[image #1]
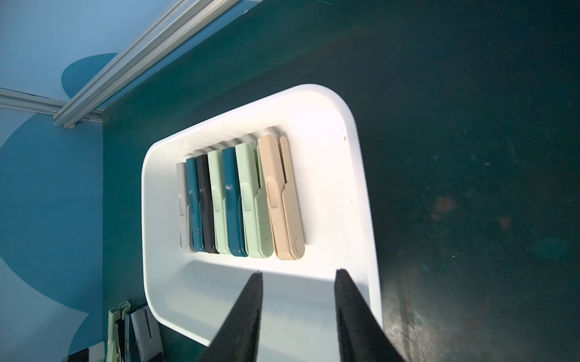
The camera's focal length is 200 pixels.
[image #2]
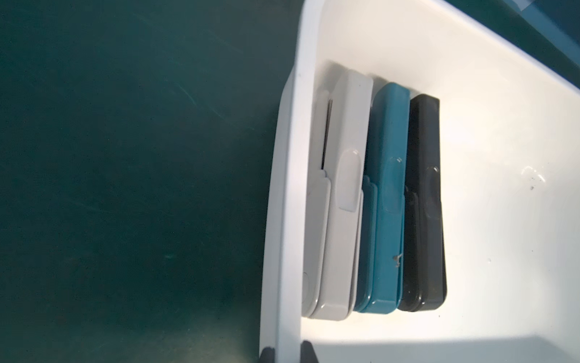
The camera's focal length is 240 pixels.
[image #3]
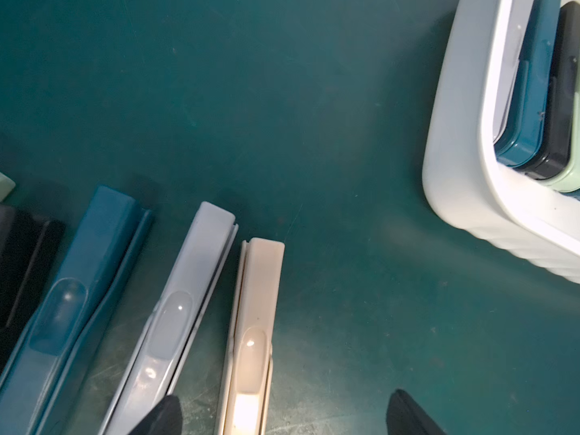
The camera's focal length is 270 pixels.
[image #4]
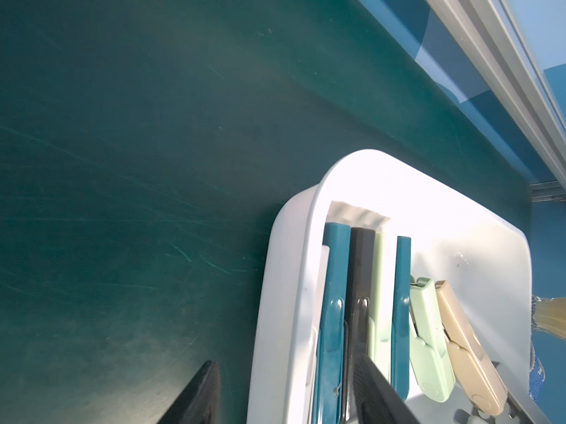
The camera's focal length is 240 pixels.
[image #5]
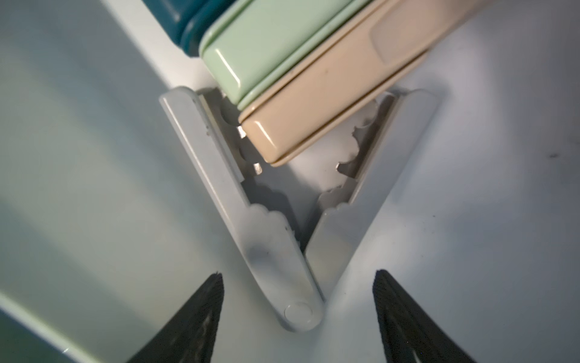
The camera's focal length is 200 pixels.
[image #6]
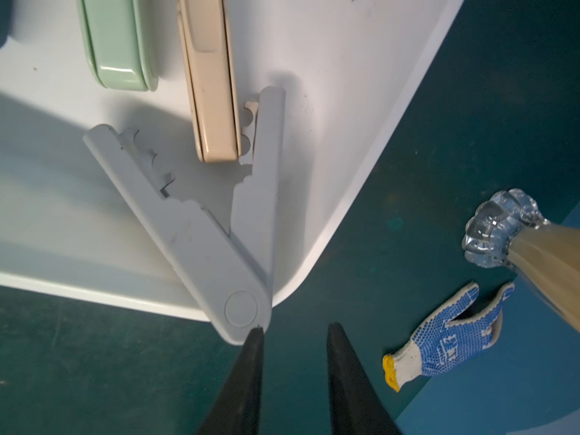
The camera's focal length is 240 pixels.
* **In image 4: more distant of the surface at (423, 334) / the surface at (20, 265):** The surface at (423, 334)
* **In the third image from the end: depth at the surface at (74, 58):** 12 cm
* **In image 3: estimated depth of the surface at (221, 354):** 17 cm
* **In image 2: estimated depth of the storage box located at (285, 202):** 8 cm
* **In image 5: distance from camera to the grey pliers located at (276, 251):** 11 cm
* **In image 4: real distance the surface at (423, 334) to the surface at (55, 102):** 31 cm
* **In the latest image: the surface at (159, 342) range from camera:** 23 cm
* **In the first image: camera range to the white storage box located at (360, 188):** 16 cm
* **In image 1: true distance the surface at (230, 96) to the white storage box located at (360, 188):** 26 cm
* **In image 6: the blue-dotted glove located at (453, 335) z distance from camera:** 34 cm
